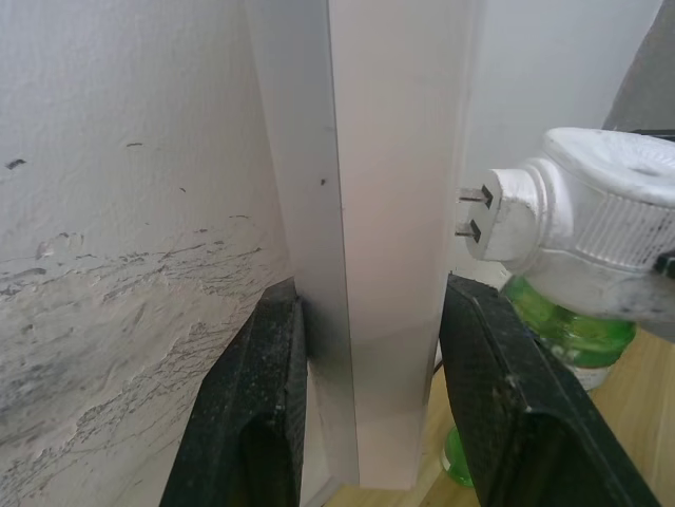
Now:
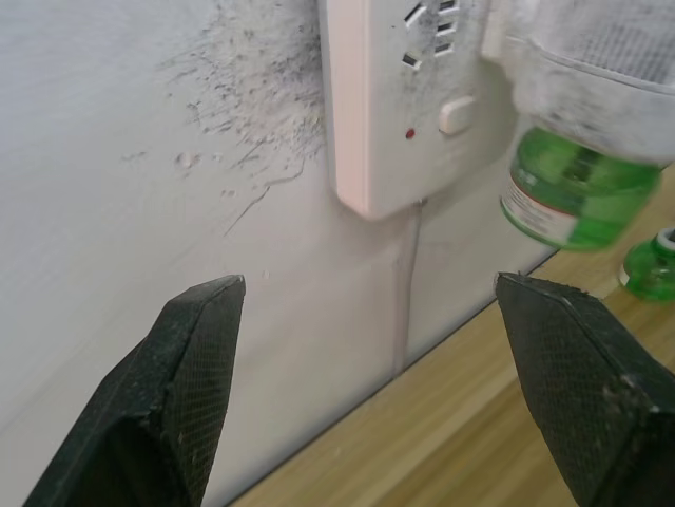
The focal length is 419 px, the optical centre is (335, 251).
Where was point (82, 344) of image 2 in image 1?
out of view
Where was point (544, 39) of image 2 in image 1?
moved
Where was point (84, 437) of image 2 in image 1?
on the gripper
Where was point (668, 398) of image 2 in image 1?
on the gripper
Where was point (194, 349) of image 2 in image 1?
on the gripper
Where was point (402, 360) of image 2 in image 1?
out of view
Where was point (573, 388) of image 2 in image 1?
on the gripper
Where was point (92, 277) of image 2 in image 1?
out of view
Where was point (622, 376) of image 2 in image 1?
on the gripper
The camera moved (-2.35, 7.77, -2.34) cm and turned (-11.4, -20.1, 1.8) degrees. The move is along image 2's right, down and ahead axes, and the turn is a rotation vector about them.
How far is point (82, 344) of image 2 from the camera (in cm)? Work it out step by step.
Match in image 1: out of view, so can't triangulate
Estimated depth ~ 15.3 cm
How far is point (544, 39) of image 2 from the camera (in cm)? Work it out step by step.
Match in image 1: it moved, so can't triangulate
Estimated depth ~ 10.4 cm
